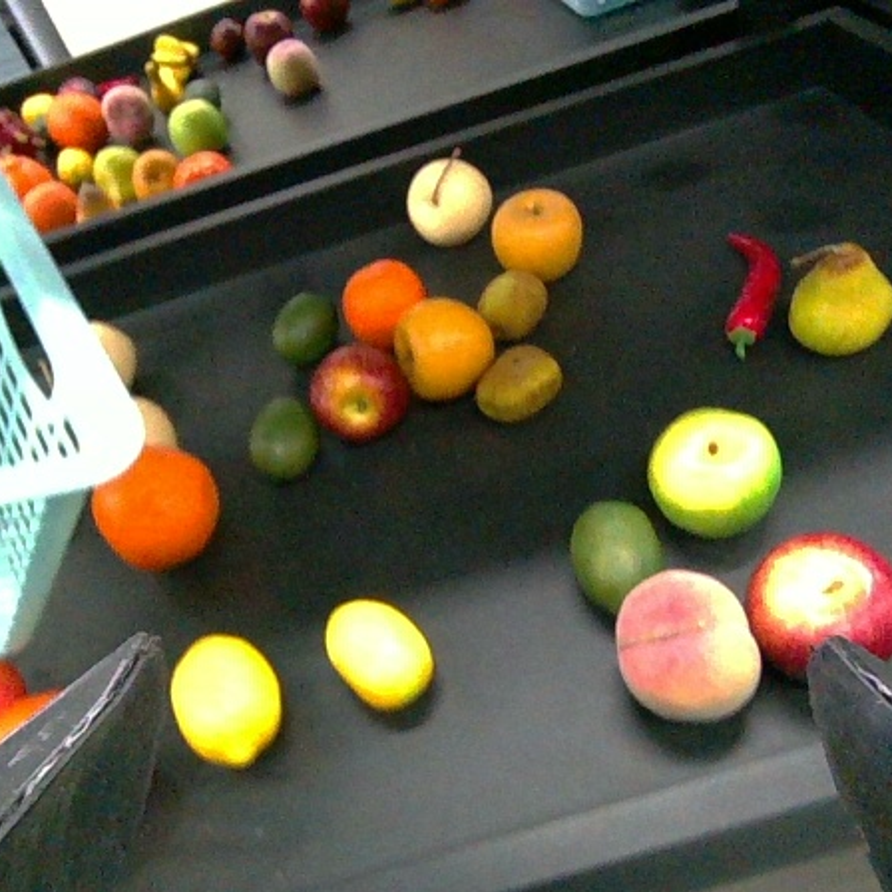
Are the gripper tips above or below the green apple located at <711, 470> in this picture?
Below
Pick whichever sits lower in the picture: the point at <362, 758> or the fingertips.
The point at <362, 758>
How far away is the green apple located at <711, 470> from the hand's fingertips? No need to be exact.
43 cm
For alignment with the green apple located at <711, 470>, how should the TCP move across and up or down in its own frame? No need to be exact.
Right 17 cm, then down 17 cm
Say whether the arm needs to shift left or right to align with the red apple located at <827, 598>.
Right
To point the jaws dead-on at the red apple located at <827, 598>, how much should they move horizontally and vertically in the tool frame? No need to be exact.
Right 21 cm, then down 19 cm
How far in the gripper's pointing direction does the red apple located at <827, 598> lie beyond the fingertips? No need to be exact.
26 cm
